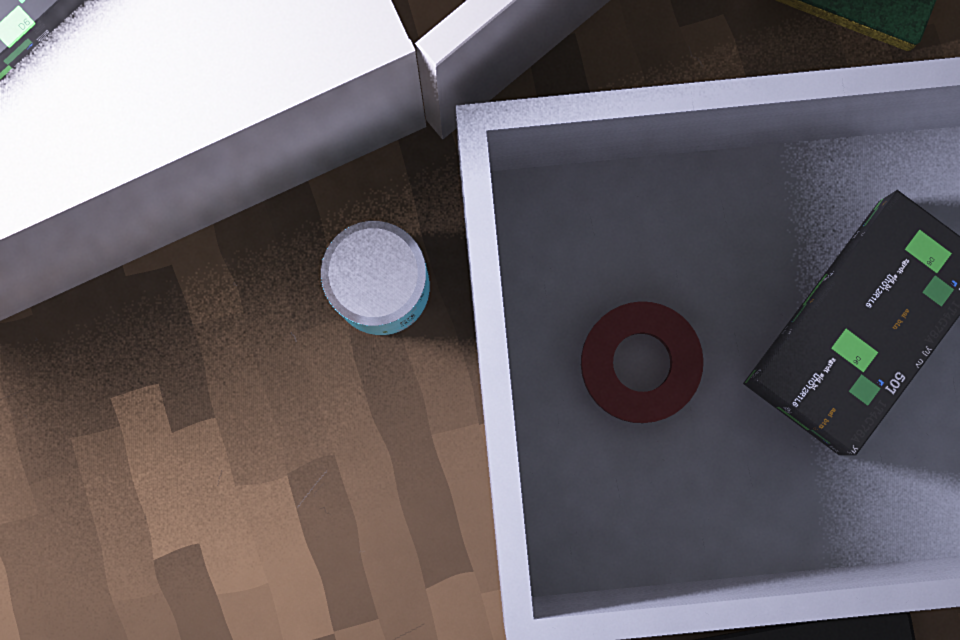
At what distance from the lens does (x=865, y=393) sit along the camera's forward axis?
1.597 m

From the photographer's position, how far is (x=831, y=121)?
62.28 inches

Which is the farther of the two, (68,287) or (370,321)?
(68,287)

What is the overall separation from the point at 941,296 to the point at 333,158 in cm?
32.9

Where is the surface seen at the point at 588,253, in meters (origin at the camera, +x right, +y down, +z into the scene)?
(0.059, -0.036, 1.676)

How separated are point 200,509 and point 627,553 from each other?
0.768 ft

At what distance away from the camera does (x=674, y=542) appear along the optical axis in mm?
1670

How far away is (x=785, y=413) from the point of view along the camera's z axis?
5.441 feet

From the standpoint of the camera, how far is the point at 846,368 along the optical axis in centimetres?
159.7

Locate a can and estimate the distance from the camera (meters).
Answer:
(375, 277), 1.544 meters

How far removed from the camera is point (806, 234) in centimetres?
167.7

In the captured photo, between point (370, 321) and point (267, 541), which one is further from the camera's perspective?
point (267, 541)

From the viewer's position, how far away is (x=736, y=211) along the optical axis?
1.677 m

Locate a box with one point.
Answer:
(865, 326)

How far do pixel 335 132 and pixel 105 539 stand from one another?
291 mm

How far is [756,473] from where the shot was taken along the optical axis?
65.80 inches

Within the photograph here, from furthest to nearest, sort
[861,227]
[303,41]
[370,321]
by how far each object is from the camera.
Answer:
[861,227] → [370,321] → [303,41]

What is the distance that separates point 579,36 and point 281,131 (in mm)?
303

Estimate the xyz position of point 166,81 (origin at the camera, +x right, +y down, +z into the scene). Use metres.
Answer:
(-0.139, -0.106, 1.362)
